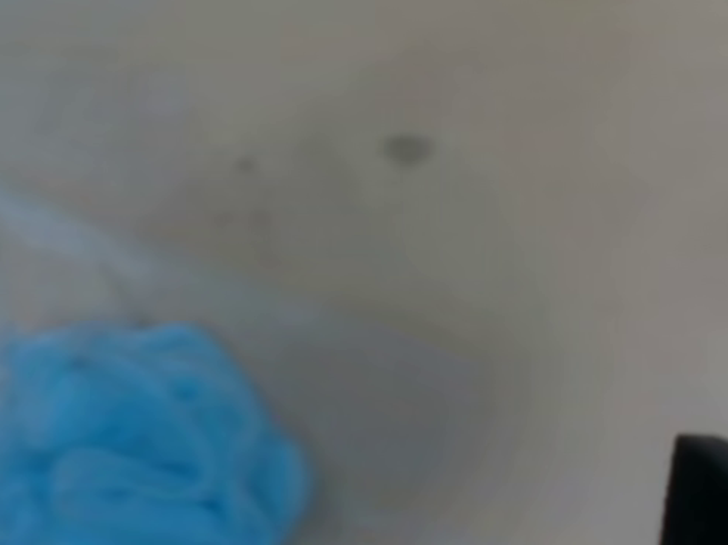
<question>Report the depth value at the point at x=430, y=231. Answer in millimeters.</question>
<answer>450 millimeters</answer>
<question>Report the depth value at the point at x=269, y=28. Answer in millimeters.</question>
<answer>542 millimeters</answer>
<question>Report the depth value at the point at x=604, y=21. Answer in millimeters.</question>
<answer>471 millimeters</answer>
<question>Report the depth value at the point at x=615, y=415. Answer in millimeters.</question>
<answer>383 millimeters</answer>
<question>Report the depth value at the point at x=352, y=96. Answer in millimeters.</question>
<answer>502 millimeters</answer>
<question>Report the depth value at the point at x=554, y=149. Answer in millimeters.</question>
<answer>448 millimeters</answer>
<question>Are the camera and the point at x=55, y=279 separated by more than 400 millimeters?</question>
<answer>Yes</answer>
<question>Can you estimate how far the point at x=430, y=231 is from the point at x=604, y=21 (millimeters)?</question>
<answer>142 millimeters</answer>
